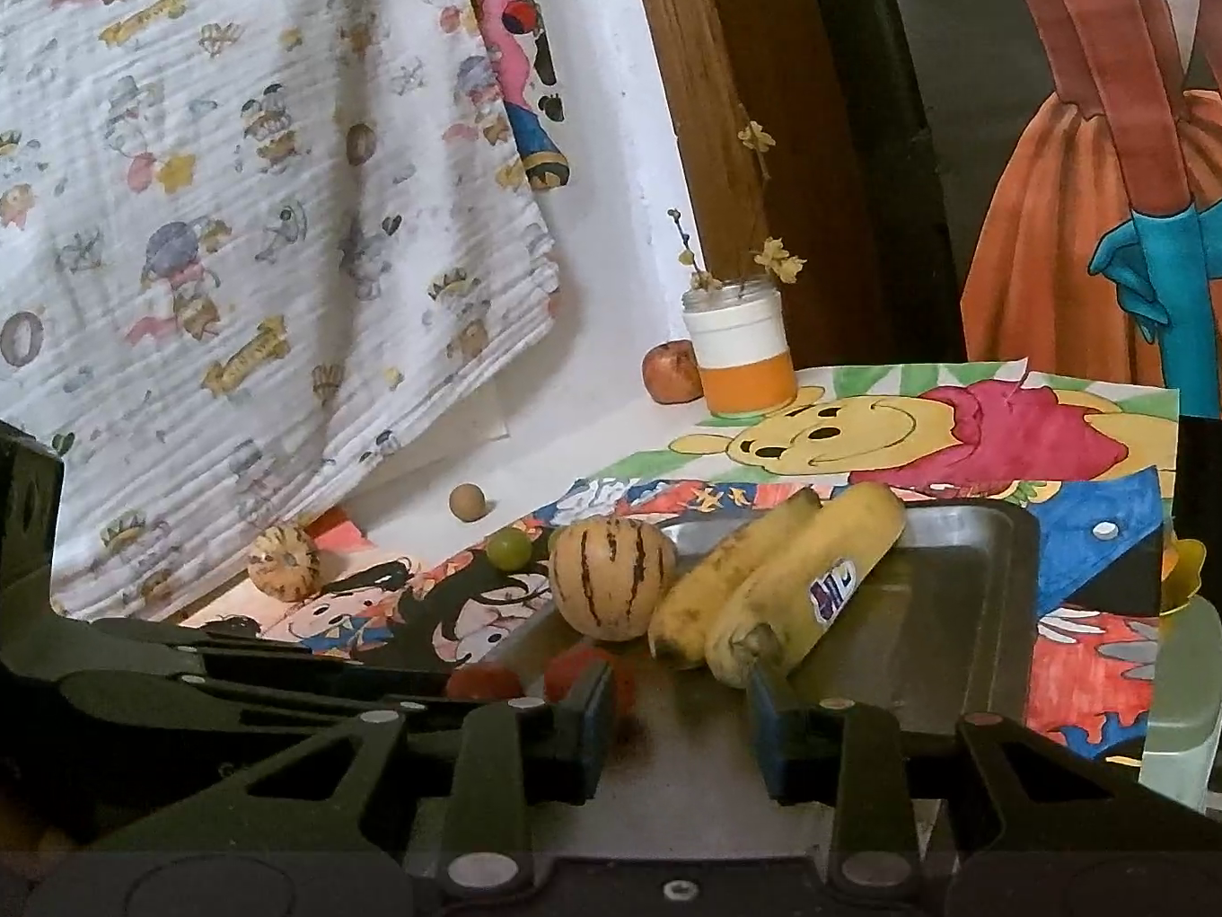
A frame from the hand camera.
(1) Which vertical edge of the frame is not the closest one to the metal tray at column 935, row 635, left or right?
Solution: left
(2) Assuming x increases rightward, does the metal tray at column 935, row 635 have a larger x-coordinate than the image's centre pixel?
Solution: yes
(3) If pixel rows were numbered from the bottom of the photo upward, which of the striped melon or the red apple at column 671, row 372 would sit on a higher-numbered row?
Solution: the red apple
